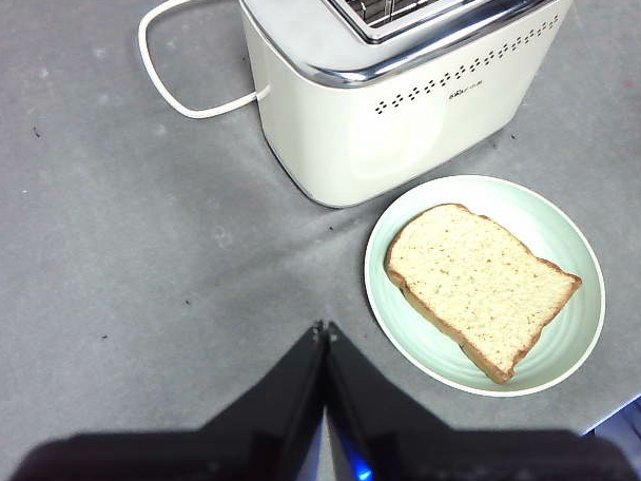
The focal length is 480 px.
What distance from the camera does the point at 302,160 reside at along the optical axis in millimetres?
411

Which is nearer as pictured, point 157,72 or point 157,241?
point 157,241

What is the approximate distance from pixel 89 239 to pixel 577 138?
50.0cm

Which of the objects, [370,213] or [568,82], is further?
[568,82]

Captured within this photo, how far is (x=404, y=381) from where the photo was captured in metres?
0.40

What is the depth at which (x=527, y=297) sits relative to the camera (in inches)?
15.43

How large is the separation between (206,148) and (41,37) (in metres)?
0.27

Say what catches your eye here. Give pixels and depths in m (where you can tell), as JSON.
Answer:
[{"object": "toaster", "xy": [390, 104], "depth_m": 0.334}, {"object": "white cord", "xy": [155, 75]}, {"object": "bread", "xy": [477, 288], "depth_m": 0.398}]

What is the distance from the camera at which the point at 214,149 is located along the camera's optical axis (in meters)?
0.50

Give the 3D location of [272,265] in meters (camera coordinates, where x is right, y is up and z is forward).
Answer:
(-0.045, -0.023, 0.444)

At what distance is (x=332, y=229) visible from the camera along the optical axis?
460 mm

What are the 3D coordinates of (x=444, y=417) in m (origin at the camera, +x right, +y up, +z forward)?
(0.099, -0.141, 0.383)

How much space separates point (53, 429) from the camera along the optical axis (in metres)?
0.38

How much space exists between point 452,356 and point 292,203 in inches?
8.12

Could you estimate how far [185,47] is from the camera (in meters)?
0.57

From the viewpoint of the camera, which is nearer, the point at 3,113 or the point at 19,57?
the point at 3,113

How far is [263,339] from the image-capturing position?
414mm

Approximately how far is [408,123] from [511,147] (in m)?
0.18
